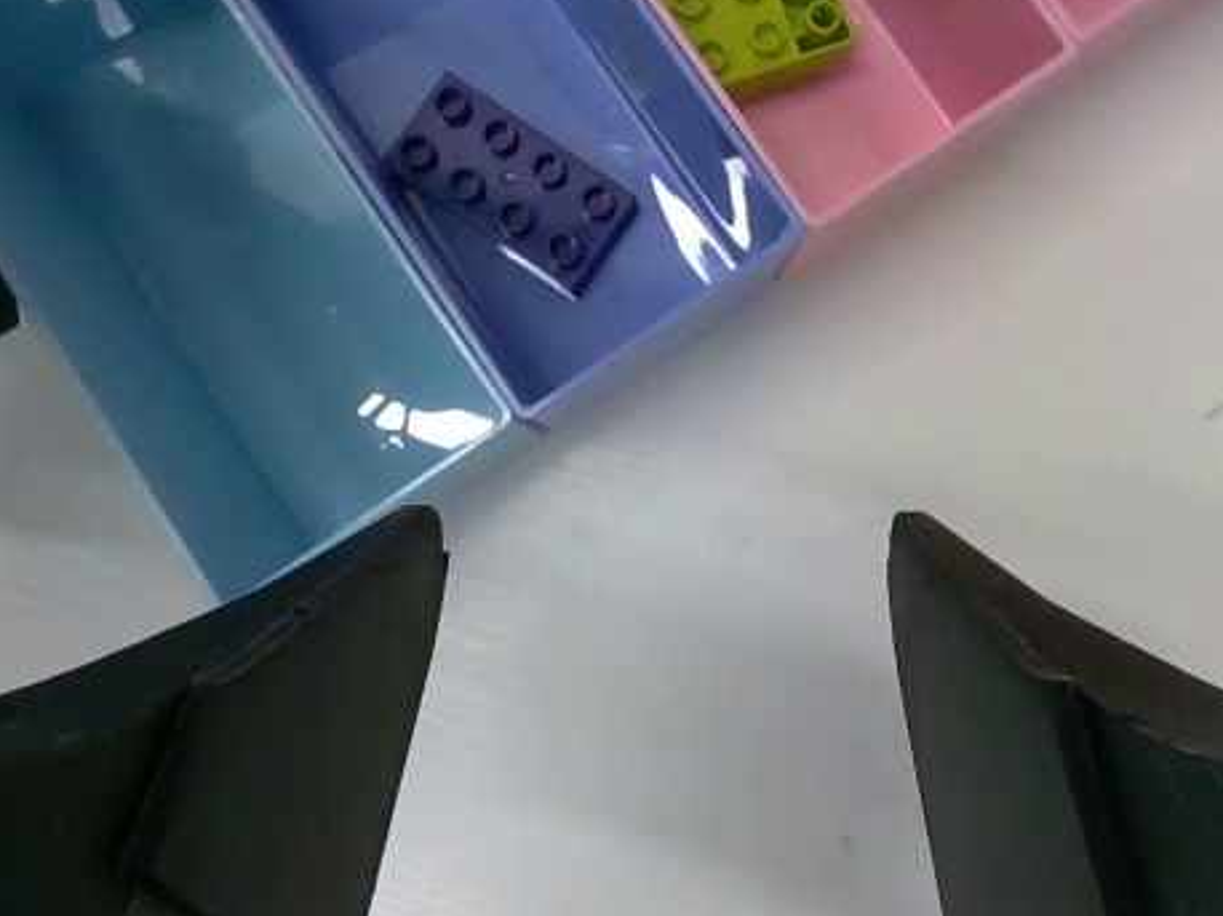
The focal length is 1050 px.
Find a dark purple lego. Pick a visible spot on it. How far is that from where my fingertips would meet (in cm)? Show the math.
Where the fingertips would meet: at (660, 535), depth ≈ 14.9 cm
Dark purple lego: at (468, 153), depth ≈ 29.0 cm
Ahead = object depth − fingertip depth = 29.0 − 14.9 = 14.1 cm
Right of the fingertips ≈ -5.9 cm
Down from the fingertips ≈ -8.8 cm
Straight-line distance = √(ahead² + right² + down²) = √(14.1² + (-5.9)² + (-8.8)²) = 17.6 cm
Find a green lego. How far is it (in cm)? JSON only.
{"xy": [765, 20], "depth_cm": 28.0}
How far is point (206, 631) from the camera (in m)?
0.10
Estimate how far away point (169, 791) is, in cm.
7.5
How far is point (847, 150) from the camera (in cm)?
29.9
